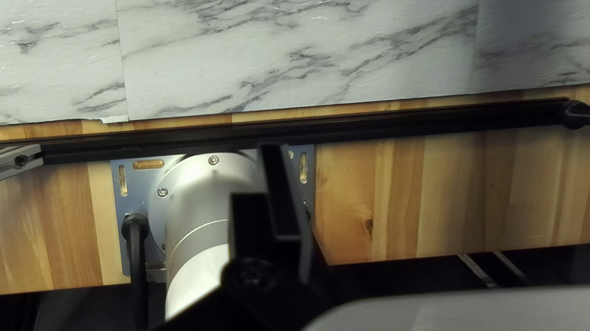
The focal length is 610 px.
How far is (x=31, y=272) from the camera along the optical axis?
55.7cm

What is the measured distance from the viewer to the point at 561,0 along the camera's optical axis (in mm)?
561

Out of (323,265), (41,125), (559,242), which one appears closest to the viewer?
(41,125)

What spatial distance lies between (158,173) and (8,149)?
133 mm

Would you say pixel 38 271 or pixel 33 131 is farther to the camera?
pixel 38 271

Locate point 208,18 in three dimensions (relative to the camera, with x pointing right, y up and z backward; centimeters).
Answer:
(-7.2, 12.4, -50.0)

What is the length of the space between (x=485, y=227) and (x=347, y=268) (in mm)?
141

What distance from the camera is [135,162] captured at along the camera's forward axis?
53.3 centimetres

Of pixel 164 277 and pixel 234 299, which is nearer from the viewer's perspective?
pixel 234 299

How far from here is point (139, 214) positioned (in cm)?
55.1

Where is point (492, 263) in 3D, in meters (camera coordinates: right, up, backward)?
(0.197, -0.100, -0.656)

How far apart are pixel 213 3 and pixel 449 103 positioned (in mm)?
234

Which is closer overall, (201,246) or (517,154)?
(201,246)

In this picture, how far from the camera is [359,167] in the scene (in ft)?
1.921

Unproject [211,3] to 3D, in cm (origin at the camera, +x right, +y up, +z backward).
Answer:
(-7.0, 13.5, -49.6)

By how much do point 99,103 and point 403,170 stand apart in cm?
29.0

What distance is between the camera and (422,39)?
54.7 cm

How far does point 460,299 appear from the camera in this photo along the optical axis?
3.34 inches

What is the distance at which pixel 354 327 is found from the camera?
79mm

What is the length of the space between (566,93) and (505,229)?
0.468 feet

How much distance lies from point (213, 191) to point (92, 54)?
0.157m

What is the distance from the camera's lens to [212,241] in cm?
40.6

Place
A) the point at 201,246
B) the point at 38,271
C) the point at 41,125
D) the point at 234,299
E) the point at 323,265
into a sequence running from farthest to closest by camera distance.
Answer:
the point at 323,265 → the point at 38,271 → the point at 41,125 → the point at 201,246 → the point at 234,299
